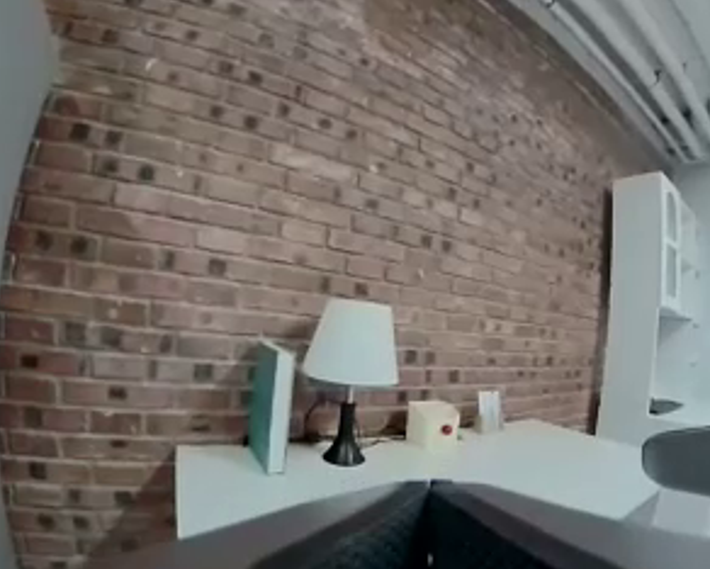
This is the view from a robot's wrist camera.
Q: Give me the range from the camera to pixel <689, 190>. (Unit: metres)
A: 2.047 m
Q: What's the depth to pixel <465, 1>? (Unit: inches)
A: 45.7 in
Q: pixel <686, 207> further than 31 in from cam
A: Yes
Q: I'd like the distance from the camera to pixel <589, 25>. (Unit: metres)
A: 1.289 m
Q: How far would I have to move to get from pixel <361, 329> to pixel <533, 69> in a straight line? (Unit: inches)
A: 54.9 in
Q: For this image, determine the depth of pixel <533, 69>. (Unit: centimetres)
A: 133.4 cm
